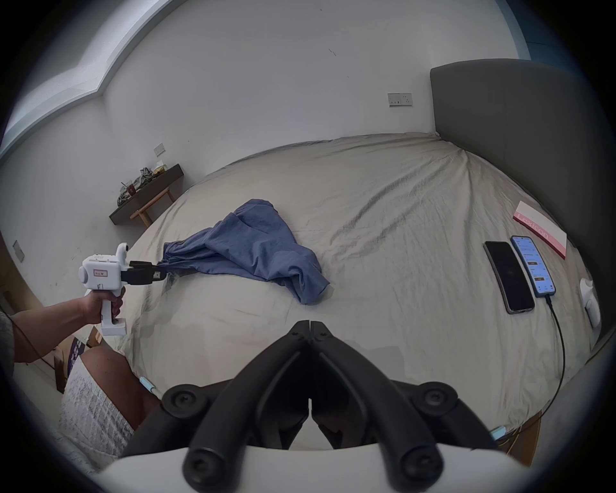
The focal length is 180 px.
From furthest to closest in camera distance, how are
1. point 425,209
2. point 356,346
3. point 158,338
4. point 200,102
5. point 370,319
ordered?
point 200,102 → point 425,209 → point 158,338 → point 370,319 → point 356,346

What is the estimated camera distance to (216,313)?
305 mm

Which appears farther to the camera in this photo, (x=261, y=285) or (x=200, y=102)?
(x=200, y=102)

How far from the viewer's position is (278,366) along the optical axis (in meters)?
0.064

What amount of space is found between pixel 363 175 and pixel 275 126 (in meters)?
0.965

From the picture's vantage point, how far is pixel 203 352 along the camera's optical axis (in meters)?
0.248

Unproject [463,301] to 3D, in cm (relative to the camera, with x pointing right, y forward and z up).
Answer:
(23.6, 20.2, -8.3)

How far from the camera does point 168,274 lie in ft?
1.436

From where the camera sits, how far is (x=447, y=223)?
322mm

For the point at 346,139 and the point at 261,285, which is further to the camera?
the point at 346,139

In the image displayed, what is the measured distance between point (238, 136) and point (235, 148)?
110 millimetres

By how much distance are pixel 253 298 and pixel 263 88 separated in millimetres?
1379

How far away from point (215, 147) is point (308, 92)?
2.925ft

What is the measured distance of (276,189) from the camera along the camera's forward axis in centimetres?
65.9

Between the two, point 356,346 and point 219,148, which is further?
point 219,148

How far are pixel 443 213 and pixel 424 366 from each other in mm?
339

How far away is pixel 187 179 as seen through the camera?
1538 mm

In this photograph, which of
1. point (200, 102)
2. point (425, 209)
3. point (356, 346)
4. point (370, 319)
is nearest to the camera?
point (356, 346)

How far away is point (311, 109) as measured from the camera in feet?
3.400

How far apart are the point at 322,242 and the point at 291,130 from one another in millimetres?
1158

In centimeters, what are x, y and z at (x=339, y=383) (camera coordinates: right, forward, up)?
(1.3, 6.0, -5.5)

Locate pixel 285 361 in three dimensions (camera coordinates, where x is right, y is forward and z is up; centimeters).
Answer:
(-0.9, 6.7, -4.9)

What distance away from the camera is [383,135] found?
98.6 cm
